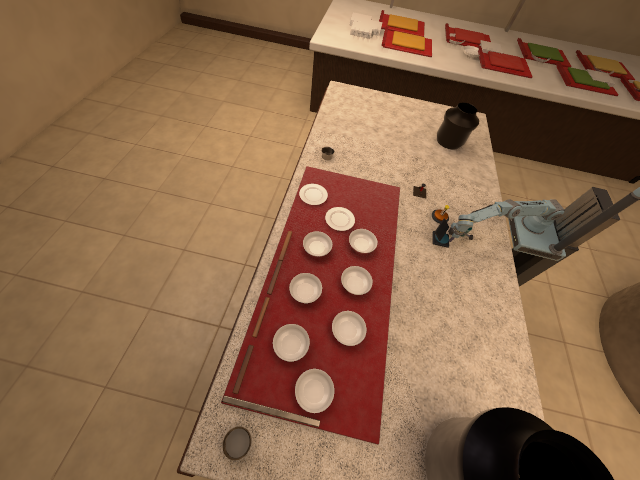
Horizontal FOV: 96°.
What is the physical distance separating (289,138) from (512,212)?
111.32 inches

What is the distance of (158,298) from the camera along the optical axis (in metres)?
2.47

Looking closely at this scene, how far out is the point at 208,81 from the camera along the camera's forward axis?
14.259 ft

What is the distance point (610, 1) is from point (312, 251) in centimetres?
578.5

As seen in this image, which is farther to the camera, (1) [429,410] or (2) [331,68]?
(2) [331,68]

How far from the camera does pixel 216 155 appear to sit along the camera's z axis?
3.49 m

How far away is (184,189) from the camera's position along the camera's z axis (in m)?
3.15

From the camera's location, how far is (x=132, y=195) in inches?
119.62

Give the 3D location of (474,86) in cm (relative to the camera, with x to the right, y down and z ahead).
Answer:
(184.2, -183.0, 344.3)

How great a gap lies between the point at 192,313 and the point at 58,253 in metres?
1.39

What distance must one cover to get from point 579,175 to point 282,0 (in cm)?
530.3

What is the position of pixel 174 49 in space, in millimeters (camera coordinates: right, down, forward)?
(-2400, -3142, 4762)

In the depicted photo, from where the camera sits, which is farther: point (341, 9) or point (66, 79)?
point (341, 9)

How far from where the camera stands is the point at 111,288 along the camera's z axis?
97.40 inches

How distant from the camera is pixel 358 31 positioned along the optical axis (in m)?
3.54

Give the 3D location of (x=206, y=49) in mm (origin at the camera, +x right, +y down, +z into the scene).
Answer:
(-1912, -3210, 4865)

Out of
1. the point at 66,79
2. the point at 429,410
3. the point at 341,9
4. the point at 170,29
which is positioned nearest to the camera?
the point at 429,410

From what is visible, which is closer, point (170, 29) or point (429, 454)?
point (429, 454)

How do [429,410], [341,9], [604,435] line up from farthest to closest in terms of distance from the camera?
[341,9] > [604,435] > [429,410]

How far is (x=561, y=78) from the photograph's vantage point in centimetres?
349.9

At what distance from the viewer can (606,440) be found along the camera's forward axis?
2205 mm

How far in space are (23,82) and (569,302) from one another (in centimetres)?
613.4

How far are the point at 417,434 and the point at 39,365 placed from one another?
8.587 ft
